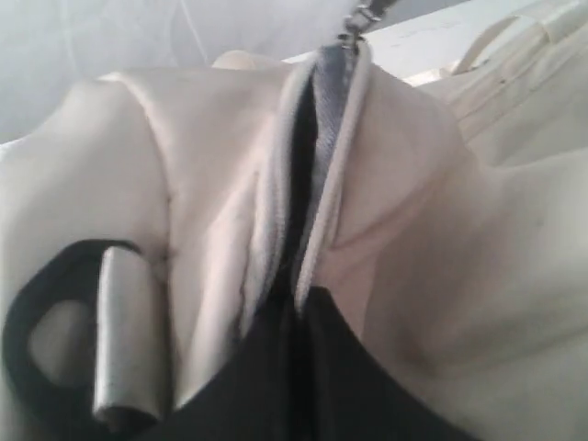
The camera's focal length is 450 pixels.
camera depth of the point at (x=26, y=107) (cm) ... 51.8
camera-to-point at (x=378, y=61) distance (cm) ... 52.1
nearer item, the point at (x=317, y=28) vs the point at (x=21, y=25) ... point at (x=21, y=25)
